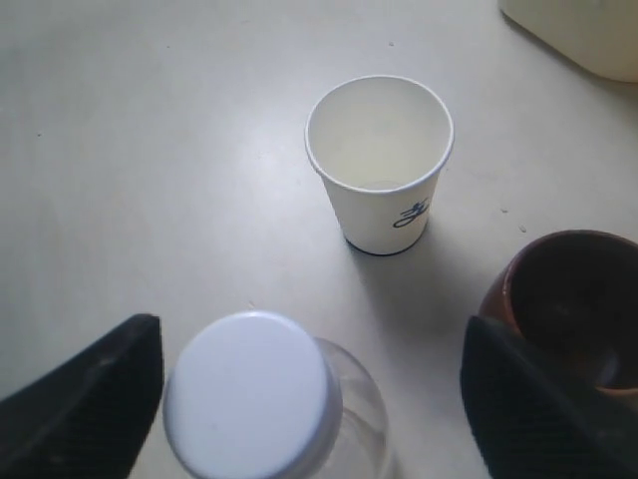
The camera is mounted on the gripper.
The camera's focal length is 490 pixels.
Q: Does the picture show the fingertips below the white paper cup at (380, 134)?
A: Yes.
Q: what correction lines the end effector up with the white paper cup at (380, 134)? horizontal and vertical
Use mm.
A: I'd say 40 millimetres right and 18 millimetres up.
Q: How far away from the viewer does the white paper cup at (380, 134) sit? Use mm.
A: About 290 millimetres from the camera.
